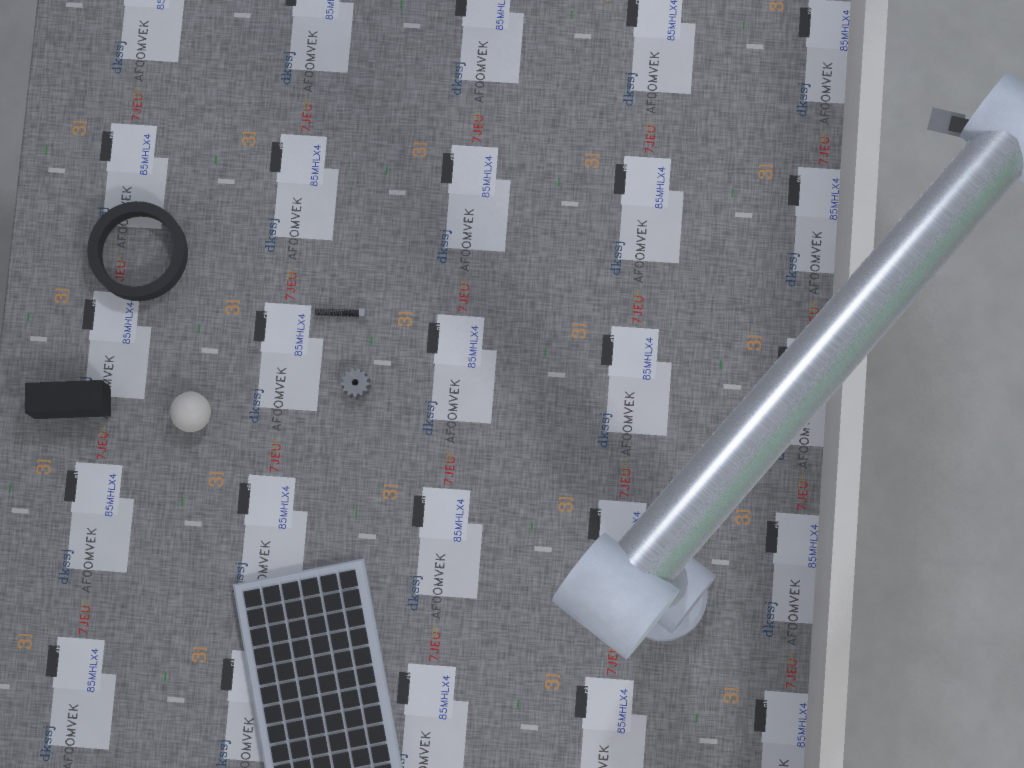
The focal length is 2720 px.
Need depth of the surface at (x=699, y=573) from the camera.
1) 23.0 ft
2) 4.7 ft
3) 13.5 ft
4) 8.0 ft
4

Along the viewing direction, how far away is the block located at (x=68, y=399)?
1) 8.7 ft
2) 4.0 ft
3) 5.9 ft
1

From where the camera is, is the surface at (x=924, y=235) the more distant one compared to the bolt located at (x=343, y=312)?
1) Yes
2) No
2

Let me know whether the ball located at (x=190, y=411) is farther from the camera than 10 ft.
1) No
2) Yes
1

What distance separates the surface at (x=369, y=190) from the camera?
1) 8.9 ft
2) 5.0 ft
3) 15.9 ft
1

